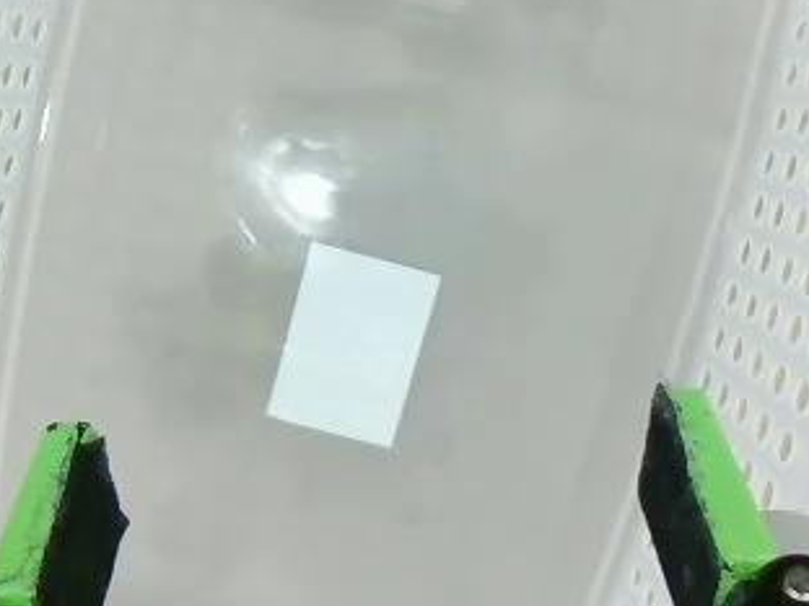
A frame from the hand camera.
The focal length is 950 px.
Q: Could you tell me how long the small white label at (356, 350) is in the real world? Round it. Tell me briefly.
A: About 5 centimeters, I think.
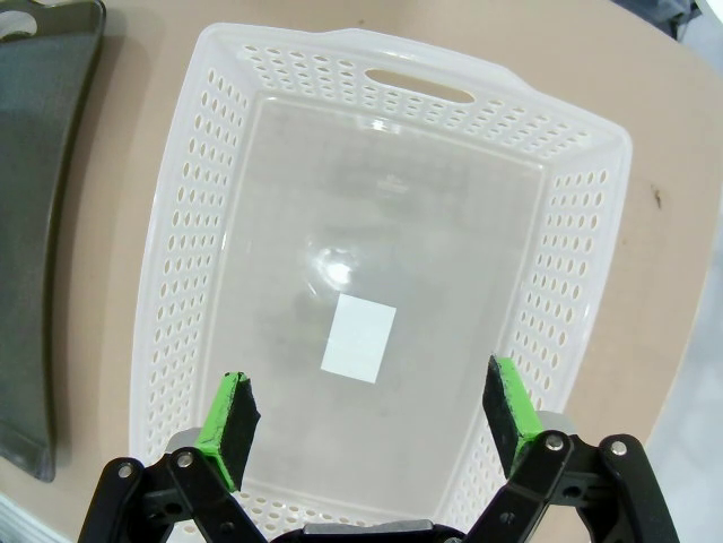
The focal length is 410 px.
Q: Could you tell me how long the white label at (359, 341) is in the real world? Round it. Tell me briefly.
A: About 5 centimeters, I think.
